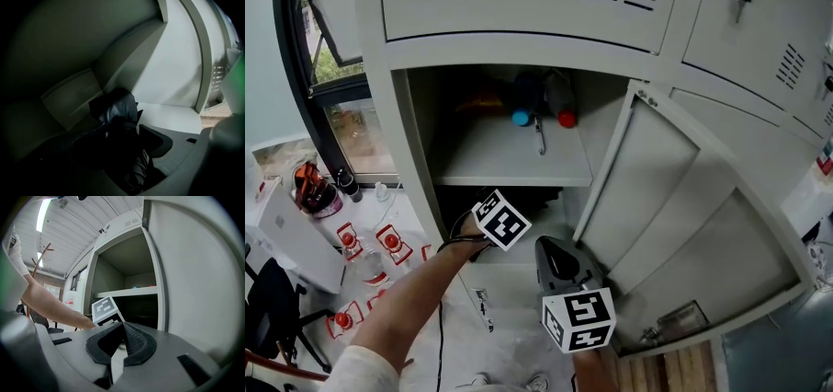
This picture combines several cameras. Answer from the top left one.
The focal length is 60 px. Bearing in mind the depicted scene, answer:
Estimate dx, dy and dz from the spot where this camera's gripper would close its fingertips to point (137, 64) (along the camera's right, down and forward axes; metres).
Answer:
(0.029, -0.137, 0.022)

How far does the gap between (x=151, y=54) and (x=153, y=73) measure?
1.78 inches

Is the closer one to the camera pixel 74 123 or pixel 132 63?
pixel 132 63

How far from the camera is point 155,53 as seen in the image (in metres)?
0.09

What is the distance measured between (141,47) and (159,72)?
0.07 meters

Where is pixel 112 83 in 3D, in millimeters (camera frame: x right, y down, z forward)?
(-46, -61, 239)

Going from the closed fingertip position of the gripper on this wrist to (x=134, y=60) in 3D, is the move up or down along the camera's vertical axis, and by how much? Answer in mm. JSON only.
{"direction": "up", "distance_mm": 148}

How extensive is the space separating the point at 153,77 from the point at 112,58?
140 mm

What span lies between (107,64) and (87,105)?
0.23m

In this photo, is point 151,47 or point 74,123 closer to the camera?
point 151,47

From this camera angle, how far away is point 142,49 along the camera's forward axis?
4.01 inches

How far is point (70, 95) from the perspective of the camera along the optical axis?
218mm

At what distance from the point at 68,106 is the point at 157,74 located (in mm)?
363

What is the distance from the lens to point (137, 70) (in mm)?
142

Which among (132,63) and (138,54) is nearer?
(138,54)

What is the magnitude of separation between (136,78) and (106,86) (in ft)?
0.55

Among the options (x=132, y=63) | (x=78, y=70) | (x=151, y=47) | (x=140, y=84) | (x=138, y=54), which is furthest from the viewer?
(x=78, y=70)

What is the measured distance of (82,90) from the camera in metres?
0.26

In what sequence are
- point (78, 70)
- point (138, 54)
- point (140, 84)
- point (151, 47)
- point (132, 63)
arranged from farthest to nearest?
1. point (78, 70)
2. point (140, 84)
3. point (132, 63)
4. point (138, 54)
5. point (151, 47)

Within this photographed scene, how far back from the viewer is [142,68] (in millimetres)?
131

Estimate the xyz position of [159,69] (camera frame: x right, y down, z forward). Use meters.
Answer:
(0.084, -0.063, 0.110)

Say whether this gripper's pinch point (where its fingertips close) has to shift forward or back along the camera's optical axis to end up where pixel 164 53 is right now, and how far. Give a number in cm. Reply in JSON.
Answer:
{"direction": "back", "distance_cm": 2.8}

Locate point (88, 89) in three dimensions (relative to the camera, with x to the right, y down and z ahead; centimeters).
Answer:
(-18.1, -4.2, 28.2)

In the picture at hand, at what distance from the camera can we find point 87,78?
27.2 centimetres

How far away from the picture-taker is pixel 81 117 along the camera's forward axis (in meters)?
0.26

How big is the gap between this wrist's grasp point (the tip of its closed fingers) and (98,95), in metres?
0.27

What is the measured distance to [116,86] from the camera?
234 millimetres
